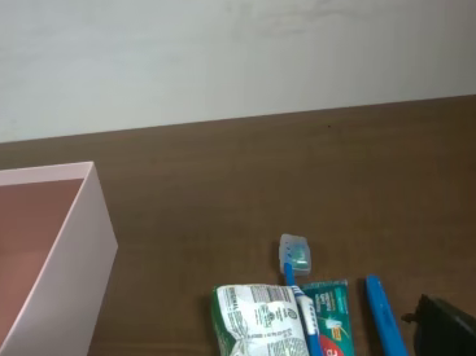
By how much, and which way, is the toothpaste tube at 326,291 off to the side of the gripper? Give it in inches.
About 4 inches right.

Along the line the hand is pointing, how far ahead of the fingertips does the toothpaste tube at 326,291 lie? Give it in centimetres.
That'd be 17 centimetres.

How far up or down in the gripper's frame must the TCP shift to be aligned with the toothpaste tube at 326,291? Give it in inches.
Move 5 inches down.

